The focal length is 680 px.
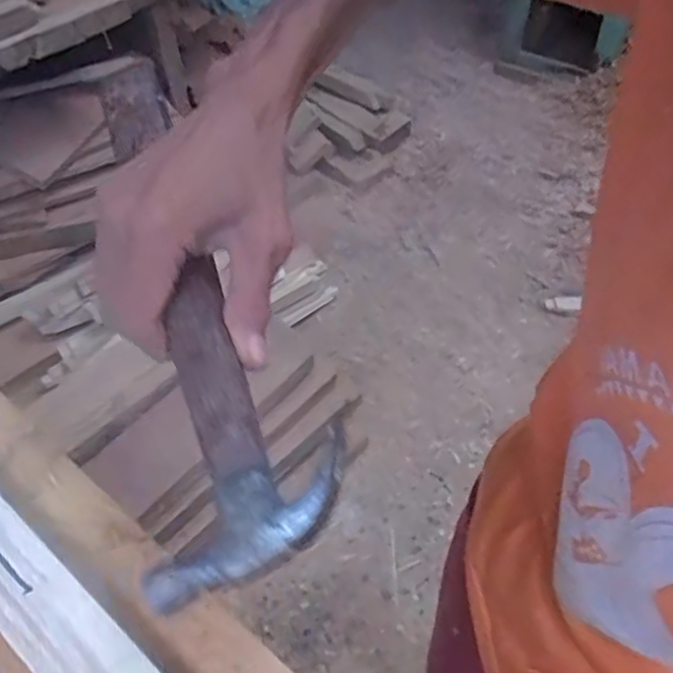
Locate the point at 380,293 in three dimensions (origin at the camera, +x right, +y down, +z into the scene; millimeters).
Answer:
(129, -126, 1990)

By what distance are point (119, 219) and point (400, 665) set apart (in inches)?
49.20

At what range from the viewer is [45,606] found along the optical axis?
329 millimetres

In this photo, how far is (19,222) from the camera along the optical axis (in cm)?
171.9

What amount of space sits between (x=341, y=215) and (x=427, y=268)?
32.3 centimetres

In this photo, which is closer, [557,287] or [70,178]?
[70,178]

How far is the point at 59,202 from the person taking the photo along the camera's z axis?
69.16 inches

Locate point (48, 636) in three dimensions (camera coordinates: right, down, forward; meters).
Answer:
(-0.137, 0.143, 0.322)

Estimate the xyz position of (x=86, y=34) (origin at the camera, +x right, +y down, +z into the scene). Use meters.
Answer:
(-0.546, -0.657, 1.476)

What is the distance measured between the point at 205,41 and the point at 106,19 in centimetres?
100.8

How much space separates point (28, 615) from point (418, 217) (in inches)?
80.88

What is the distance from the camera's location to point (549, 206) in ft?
7.623

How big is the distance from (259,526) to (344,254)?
180.8cm

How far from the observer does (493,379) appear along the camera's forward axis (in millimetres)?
1812

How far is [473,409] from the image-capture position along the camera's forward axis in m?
1.758

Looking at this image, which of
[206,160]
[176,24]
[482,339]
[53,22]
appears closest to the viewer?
[206,160]

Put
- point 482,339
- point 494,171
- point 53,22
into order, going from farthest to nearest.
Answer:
point 494,171 → point 482,339 → point 53,22

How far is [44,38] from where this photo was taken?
139.1 centimetres

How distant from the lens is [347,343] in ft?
5.990

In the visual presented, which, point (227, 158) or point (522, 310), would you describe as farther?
point (522, 310)

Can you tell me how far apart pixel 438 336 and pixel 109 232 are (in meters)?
1.635

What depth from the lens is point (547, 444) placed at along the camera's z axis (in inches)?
17.08

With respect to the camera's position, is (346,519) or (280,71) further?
(346,519)
